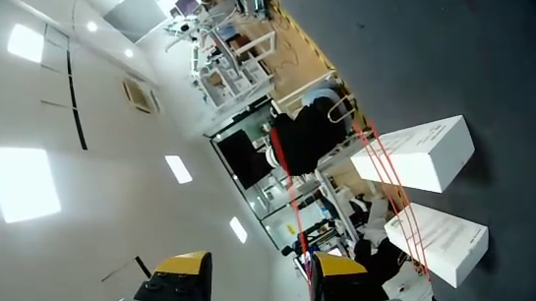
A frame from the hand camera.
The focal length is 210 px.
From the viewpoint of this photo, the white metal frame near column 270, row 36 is 2.578 m away.
